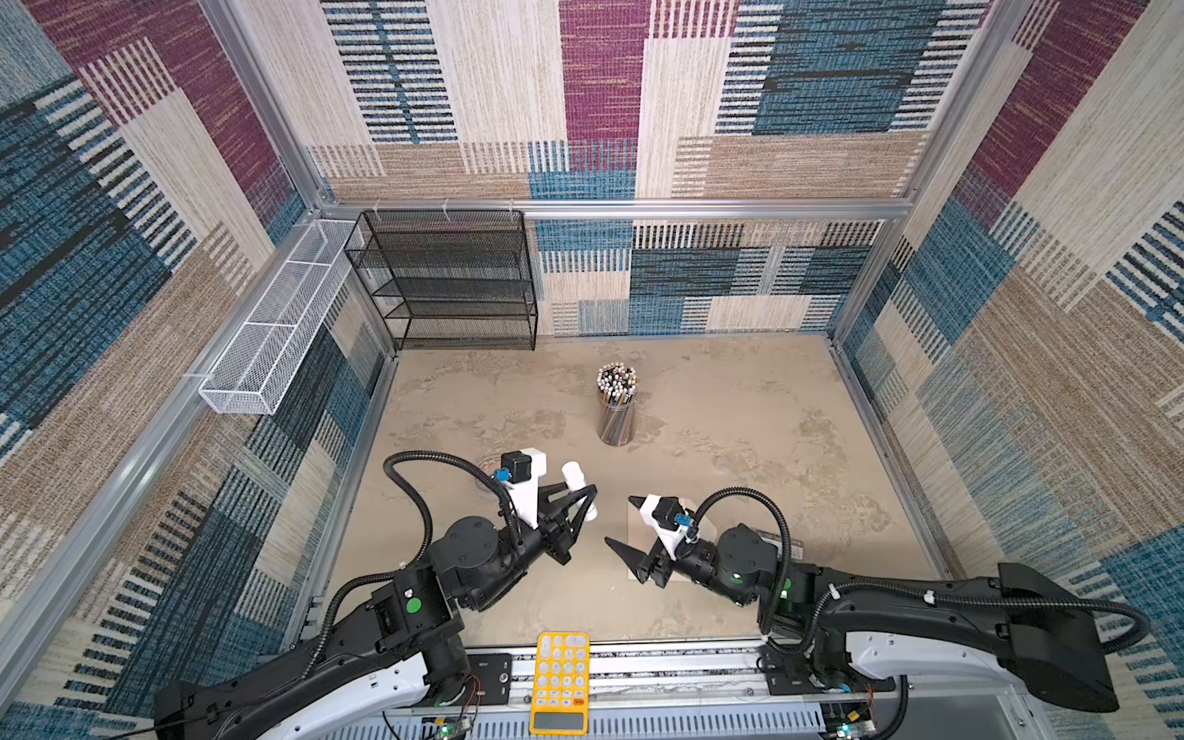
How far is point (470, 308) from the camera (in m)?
1.19
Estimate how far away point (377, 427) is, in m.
1.07
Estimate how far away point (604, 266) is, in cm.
109.8
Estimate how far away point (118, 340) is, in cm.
55.6
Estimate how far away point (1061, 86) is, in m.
0.65
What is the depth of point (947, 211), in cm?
87.2
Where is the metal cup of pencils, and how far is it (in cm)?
(616, 382), 89.0 cm
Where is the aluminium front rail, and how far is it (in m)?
(638, 682), 0.751 m
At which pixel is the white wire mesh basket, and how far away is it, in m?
(250, 375), 0.713 m
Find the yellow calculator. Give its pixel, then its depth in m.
(562, 660), 0.756 m
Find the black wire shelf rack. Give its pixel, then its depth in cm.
(434, 280), 111.1 cm
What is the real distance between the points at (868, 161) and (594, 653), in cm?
104.2
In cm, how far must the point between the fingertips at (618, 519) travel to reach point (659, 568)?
10.7
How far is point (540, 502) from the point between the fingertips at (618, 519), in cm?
15.8
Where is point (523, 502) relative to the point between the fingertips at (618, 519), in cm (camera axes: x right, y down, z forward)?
-12.1, -6.2, -14.4
